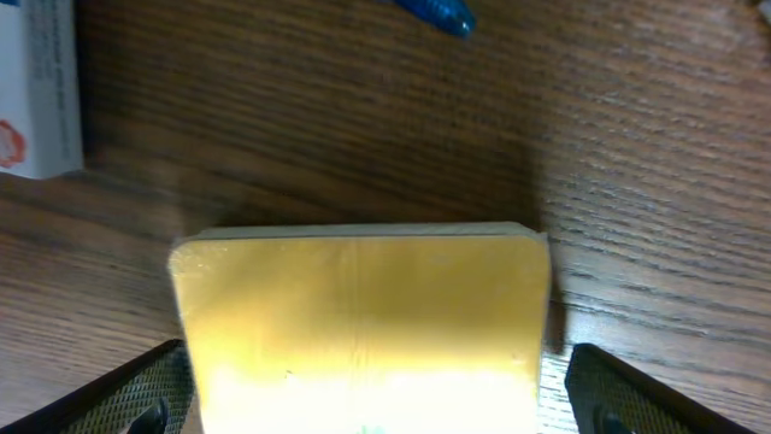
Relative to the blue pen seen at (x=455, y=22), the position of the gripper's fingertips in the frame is lower.
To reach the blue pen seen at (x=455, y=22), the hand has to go right.
